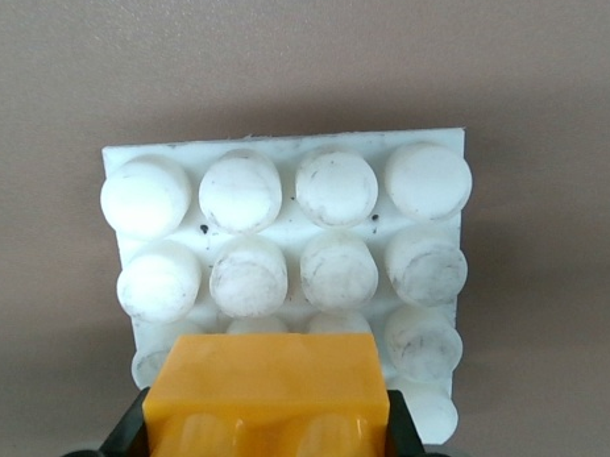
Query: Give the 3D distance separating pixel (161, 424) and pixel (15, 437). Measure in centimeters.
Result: 13.4 cm
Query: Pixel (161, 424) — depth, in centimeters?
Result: It's roughly 12.7 cm from the lens.
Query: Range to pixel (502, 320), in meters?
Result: About 0.215 m from the camera.
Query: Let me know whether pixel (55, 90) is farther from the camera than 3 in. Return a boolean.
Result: True
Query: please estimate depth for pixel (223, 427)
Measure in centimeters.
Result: 12.2 cm, roughly.
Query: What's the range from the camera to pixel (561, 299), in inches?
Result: About 8.4 in from the camera.
